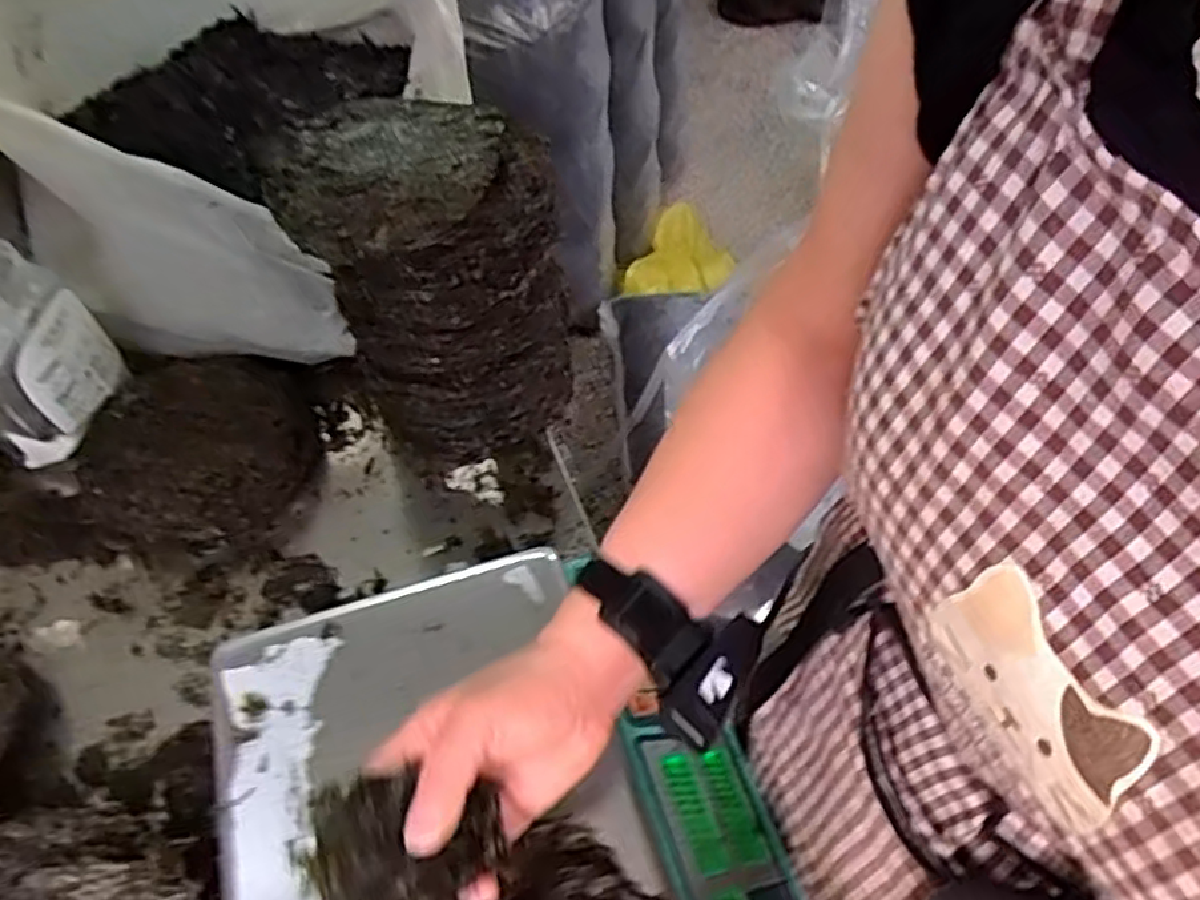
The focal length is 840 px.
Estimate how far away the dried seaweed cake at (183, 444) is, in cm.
84.1
